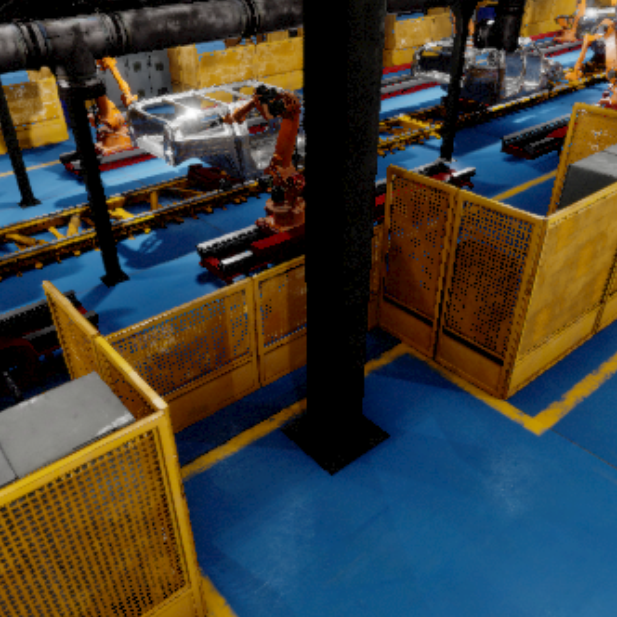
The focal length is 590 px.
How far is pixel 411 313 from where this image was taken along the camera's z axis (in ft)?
24.7

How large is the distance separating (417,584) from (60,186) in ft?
35.8

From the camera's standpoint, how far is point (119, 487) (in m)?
3.67

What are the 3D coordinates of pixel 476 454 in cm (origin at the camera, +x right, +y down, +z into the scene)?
(174, 152, 618)

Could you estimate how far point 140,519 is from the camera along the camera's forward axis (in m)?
3.76

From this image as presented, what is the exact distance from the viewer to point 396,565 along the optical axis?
511 cm

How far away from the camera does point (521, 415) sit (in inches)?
262

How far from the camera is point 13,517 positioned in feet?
10.2

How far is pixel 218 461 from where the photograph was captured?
6110 mm

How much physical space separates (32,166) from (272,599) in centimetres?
1203

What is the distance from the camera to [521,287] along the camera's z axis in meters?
6.10

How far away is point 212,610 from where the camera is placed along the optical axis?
15.7 ft

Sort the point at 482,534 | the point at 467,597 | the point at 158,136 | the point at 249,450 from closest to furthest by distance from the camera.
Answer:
the point at 467,597 < the point at 482,534 < the point at 249,450 < the point at 158,136

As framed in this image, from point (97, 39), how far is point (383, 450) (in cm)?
578

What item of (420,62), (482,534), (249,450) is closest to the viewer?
(482,534)

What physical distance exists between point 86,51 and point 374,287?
14.8 feet

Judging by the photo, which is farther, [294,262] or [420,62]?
[420,62]

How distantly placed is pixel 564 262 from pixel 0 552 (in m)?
5.72

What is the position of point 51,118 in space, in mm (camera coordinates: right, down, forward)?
(-6404, -4719, 14754)

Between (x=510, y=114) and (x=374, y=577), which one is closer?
(x=374, y=577)

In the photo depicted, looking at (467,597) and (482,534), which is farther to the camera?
(482,534)

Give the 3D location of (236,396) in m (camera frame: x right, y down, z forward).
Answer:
(-0.84, 1.04, 6.89)

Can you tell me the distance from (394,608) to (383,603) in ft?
0.32
